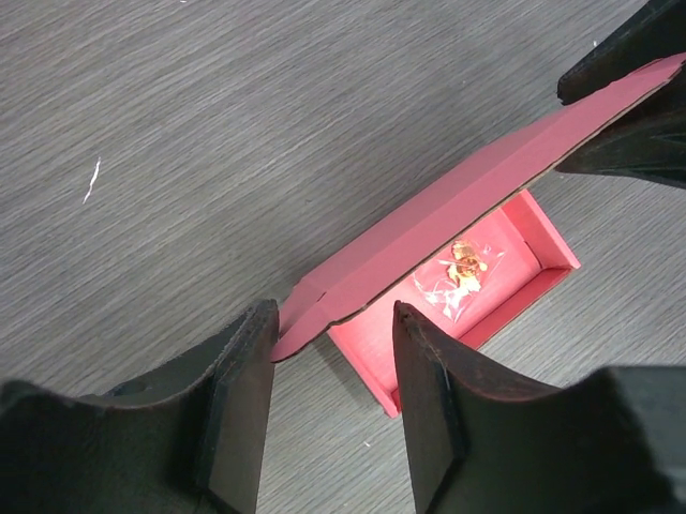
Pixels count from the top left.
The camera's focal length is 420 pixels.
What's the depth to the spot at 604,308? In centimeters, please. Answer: 24.7 centimeters.
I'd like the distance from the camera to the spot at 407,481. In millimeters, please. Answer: 225 millimeters.
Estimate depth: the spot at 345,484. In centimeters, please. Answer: 22.1 centimeters.
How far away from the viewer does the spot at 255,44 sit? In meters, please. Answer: 0.237 meters.
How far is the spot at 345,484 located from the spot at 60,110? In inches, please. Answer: 9.8 inches.
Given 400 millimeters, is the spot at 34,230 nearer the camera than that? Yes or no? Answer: Yes.
